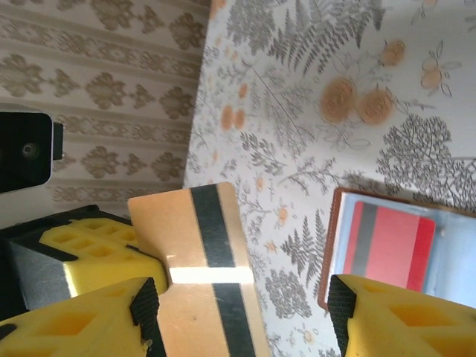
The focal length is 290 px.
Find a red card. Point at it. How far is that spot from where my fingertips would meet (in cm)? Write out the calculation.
Where the fingertips would meet: at (243, 288), depth ≈ 9.3 cm
Red card: at (390, 249), depth ≈ 19.4 cm
Ahead = object depth - fingertip depth = 19.4 - 9.3 = 10.1 cm
Right of the fingertips ≈ 10.0 cm
Down from the fingertips ≈ 1.2 cm
Straight-line distance = √(ahead² + right² + down²) = √(10.1² + 10.0² + 1.2²) = 14.3 cm
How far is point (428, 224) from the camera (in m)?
0.177
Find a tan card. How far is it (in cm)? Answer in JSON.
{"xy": [201, 275], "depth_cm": 12.2}
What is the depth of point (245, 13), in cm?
40.9
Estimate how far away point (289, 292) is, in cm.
30.3
